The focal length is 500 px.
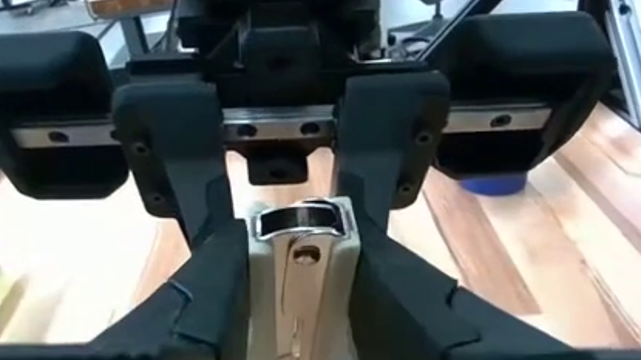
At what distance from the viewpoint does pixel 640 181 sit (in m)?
0.479

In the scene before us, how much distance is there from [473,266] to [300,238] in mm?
338

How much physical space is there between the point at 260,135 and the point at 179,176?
0.032 metres

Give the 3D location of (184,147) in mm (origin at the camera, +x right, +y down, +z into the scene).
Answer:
(-40, -9, 142)

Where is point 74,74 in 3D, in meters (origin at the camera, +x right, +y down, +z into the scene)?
(-0.073, -0.031, 0.141)

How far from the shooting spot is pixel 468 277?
1.303 ft

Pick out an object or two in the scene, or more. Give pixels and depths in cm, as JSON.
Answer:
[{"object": "stapler", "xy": [298, 269], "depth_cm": 9.8}]

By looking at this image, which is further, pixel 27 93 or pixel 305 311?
pixel 27 93

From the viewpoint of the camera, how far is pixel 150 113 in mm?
139

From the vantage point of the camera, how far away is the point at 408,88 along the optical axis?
150 mm

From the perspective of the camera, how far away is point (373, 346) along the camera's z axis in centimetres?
8.8

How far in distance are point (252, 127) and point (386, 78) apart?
0.145 ft

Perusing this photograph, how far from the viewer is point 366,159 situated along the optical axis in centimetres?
15.3

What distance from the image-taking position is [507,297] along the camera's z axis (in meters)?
0.379

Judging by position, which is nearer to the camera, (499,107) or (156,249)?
(499,107)

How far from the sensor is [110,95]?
154 millimetres

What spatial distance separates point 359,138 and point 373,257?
6.8 centimetres

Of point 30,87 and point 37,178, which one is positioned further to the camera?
point 37,178
